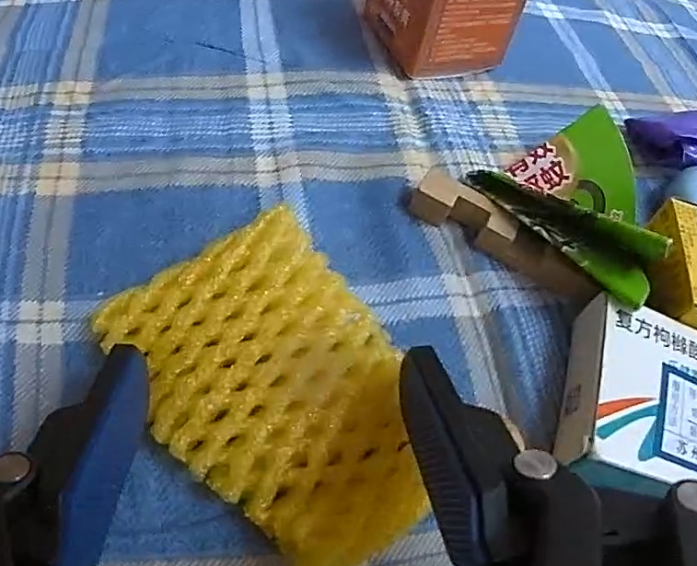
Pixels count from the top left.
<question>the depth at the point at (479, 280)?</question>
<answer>16.0 cm.</answer>
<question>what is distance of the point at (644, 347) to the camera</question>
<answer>13.6 cm.</answer>
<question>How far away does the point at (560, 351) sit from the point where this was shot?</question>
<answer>15.3 cm.</answer>
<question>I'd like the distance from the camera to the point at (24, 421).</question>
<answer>11.5 cm.</answer>
